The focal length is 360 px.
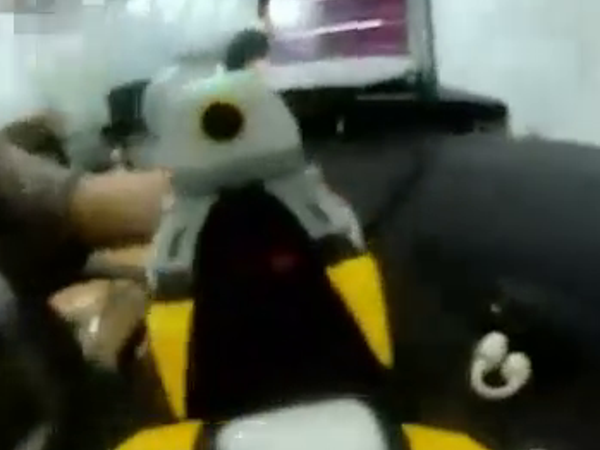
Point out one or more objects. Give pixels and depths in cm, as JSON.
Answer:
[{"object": "lit screen", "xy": [348, 19], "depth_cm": 68.1}]

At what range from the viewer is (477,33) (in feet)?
4.25

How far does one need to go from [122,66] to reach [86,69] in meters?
0.33

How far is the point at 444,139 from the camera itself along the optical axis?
22.69 inches

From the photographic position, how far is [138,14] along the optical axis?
227.2 cm

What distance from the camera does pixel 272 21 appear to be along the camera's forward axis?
797mm

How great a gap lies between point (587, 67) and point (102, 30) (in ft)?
9.84

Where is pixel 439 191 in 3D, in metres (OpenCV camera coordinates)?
(0.142, -0.036, 0.354)

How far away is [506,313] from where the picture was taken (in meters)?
0.15

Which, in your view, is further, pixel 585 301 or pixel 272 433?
pixel 585 301

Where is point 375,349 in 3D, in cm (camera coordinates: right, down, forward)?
(2.7, 4.4, 12.4)

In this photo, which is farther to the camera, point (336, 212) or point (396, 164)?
point (396, 164)

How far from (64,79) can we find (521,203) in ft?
10.46

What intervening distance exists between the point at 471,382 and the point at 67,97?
3.23 m

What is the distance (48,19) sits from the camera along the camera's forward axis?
2.13 meters

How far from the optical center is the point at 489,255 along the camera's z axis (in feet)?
0.77

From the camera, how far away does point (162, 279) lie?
0.16m

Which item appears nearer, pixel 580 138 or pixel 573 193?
pixel 573 193
